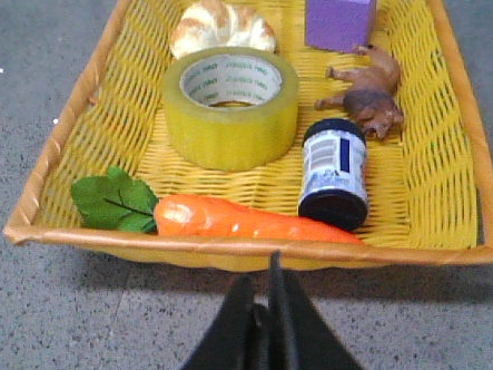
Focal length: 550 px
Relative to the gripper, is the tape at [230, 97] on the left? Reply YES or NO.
YES
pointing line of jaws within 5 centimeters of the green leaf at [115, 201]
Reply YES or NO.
NO
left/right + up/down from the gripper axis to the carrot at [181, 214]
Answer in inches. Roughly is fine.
left by 2 inches, down by 3 inches
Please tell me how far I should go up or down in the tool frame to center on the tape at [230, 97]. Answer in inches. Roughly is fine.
down by 2 inches
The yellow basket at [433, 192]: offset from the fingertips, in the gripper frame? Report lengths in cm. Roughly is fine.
right by 12 centimeters, down by 8 centimeters, forward by 25 centimeters
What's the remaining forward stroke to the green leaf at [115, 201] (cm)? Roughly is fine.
approx. 22 centimeters
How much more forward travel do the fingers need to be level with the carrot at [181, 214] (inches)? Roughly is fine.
approx. 9 inches
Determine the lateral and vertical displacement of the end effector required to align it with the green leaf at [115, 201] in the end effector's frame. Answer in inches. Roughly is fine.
left by 4 inches, down by 3 inches
